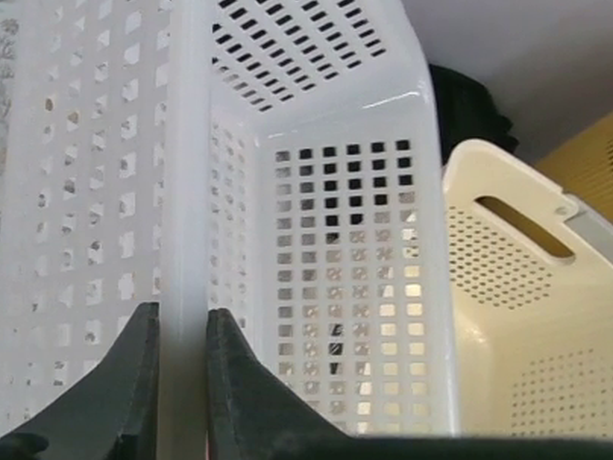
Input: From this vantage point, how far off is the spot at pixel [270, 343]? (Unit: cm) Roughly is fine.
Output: Depth: 35 cm.
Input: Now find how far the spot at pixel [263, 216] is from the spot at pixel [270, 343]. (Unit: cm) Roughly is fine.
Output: The distance is about 7 cm.
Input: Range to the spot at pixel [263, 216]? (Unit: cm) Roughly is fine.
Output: Its depth is about 38 cm.
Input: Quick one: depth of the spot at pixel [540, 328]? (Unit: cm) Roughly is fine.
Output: Approximately 69 cm.
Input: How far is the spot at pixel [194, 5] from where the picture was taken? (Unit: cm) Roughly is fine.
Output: It's 17 cm away.
